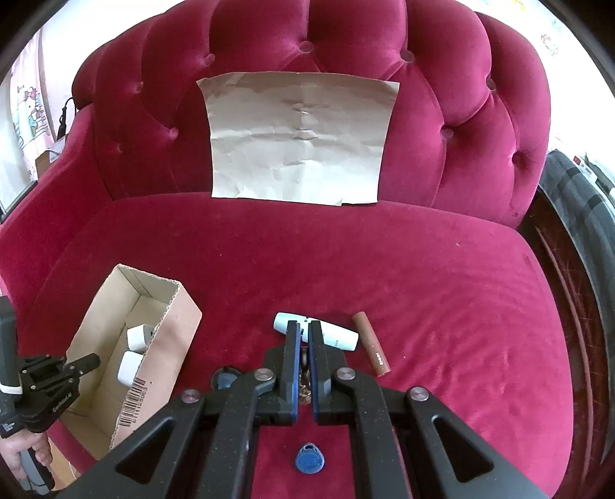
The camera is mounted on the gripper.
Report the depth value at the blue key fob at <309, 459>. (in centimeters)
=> Approximately 16.7 centimetres.
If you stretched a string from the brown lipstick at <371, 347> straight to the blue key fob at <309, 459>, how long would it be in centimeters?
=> About 13.0 centimetres.
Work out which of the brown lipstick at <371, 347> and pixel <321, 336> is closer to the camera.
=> It looks like pixel <321, 336> is nearer.
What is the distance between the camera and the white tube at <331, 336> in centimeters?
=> It's about 23.1 centimetres away.
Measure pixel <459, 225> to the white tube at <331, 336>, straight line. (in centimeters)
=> They're about 32.1 centimetres apart.
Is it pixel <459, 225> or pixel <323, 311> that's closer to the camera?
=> That's pixel <323, 311>.
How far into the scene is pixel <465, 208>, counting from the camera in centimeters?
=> Roughly 38.8 centimetres.
